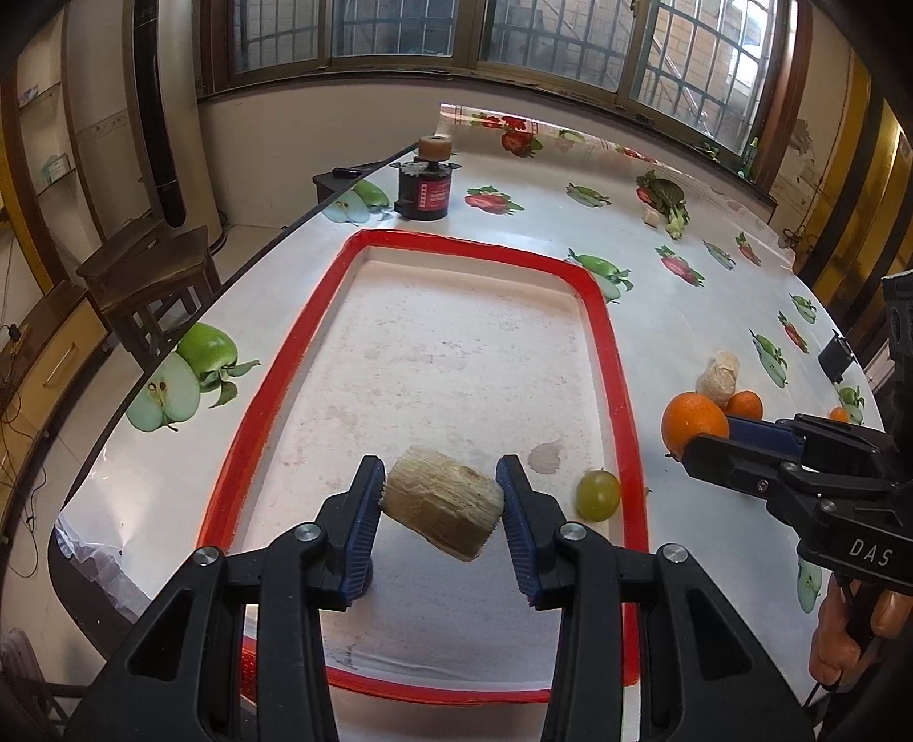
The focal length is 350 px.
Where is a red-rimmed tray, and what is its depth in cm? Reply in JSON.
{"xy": [242, 462], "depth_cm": 15.2}
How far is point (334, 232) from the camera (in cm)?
30.9
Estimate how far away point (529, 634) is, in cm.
13.2
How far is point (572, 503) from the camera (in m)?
0.178
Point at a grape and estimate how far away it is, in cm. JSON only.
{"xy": [597, 490], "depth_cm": 16.2}
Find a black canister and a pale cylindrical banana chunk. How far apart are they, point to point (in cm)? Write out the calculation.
Black canister: at (423, 199), depth ≈ 33.8 cm
Pale cylindrical banana chunk: at (435, 495), depth ≈ 10.3 cm
Offset across the image ≈ 22.2 cm
Depth offset = 33.8 - 10.3 = 23.5 cm
Straight-line distance = √(offset across the image² + depth offset²) = √(22.2² + 23.5²) = 32.3 cm
